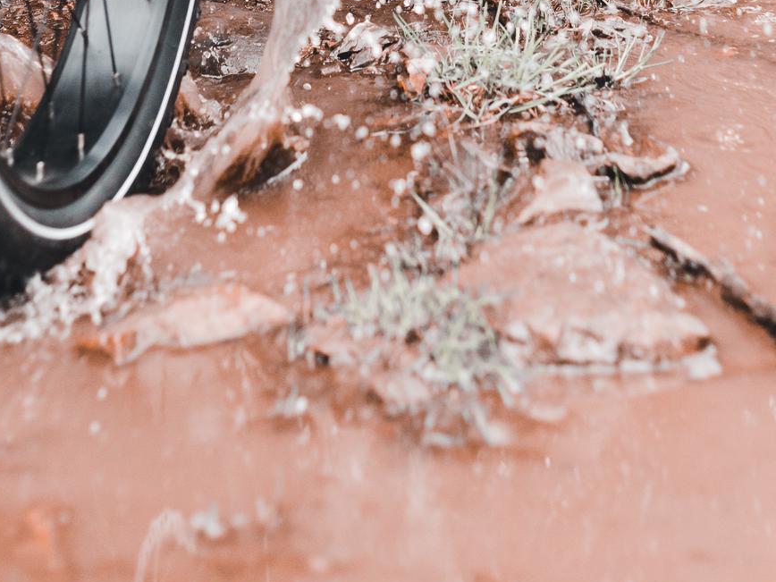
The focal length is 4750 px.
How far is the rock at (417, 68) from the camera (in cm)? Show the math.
Opposite edges: (421, 43), (411, 95)
Actual size: about 4.1 cm
Apparent size = sqrt((421 - 411)^2 + (95 - 43)^2) = 53 px
Distance = focal length * actual size / apparent size = 4750 * 4.1 / 53 = 367.5 cm
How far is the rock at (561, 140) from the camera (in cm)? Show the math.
Opposite edges: (505, 137), (605, 148)
Actual size: about 7.5 cm
Apparent size = sqrt((605 - 505)^2 + (148 - 137)^2) = 101 px
Distance = focal length * actual size / apparent size = 4750 * 7.5 / 101 = 352.7 cm
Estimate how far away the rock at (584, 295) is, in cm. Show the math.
Opposite edges: (458, 273), (710, 338)
Actual size: about 18.4 cm
Apparent size = sqrt((710 - 458)^2 + (338 - 273)^2) = 260 px
Distance = focal length * actual size / apparent size = 4750 * 18.4 / 260 = 336.2 cm
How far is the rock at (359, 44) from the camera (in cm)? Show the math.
Opposite edges: (384, 26), (352, 69)
Actual size: about 4.2 cm
Apparent size = sqrt((384 - 352)^2 + (69 - 26)^2) = 54 px
Distance = focal length * actual size / apparent size = 4750 * 4.2 / 54 = 369.4 cm
